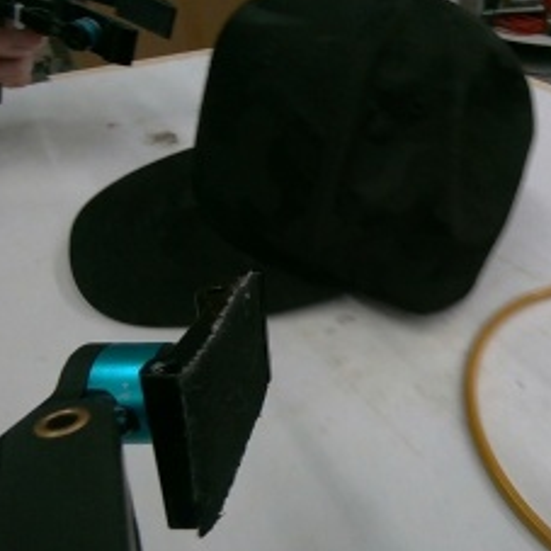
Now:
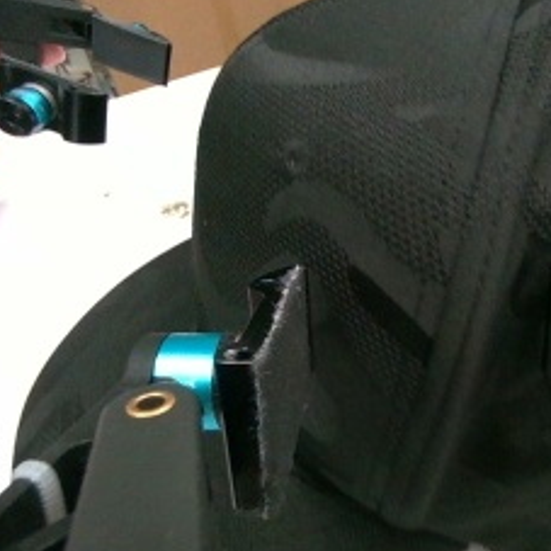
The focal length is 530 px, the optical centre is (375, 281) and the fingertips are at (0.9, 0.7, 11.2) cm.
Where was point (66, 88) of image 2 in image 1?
[111, 23]
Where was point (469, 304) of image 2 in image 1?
[340, 129]
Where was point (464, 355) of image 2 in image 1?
[337, 153]
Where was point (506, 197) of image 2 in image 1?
[360, 78]
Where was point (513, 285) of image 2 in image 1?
[363, 122]
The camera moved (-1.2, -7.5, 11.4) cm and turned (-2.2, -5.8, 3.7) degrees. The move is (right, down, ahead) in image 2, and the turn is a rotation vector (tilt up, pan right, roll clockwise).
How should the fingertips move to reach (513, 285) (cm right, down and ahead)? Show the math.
Same point in image 1: (363, 122)
Lens distortion: small
Without the rotation = (363, 122) rotated by (2.2, 5.8, -3.7) degrees = (406, 99)
Shift in y = 99 - 285 = -186 px
Pixels from centre = 99 - 281 = -182 px
Depth = (focal length * move down - pixels from centre * move ahead) / shift = (530 * (-7.5) - (-182) * 11.4) / (-186) = (-3975 - (-2074.8)) / (-186) = -1900.2 / (-186) = 10.2 cm
Right of the camera = (x - centre x) * depth / focal length = (513 - 375) * 10.2 / 530 = 2.7 cm
Down from the camera = (y - centre y) * depth / focal length = (285 - 281) * 10.2 / 530 = 0.1 cm
Offset = (right, down, depth) - fingertips = (2.7, 0.1, 10.2) - (0.9, 0.7, 11.2) = (1.8, -0.6, -1.0) cm
Would the fingertips close on that exact spot? yes
